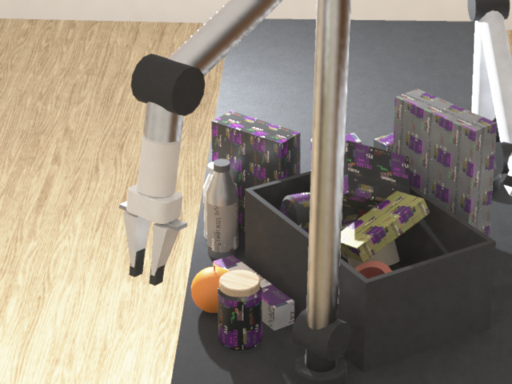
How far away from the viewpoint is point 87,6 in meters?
6.519

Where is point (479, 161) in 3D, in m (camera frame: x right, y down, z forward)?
(0.388, -0.053, 2.821)

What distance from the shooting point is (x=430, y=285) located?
2.655 metres

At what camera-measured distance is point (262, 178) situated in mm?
3001

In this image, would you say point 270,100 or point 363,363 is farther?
point 270,100

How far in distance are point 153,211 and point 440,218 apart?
82.1 centimetres

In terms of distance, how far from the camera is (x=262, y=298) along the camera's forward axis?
106.44 inches

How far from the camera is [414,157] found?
9.593ft

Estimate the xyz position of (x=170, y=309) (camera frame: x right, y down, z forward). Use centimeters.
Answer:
(-23.9, 32.9, 457.2)

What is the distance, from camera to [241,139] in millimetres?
2998

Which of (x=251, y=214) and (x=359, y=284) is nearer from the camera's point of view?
(x=359, y=284)

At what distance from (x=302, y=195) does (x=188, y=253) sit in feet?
6.688

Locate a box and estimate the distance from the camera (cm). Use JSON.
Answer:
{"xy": [372, 175], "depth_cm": 280.9}

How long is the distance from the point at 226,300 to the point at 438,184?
0.474 m

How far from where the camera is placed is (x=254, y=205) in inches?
112.28

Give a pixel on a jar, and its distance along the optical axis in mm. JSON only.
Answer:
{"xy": [240, 310], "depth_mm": 2674}

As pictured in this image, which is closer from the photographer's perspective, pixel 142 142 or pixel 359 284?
pixel 142 142

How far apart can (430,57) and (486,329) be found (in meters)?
1.204

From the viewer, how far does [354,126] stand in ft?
11.485
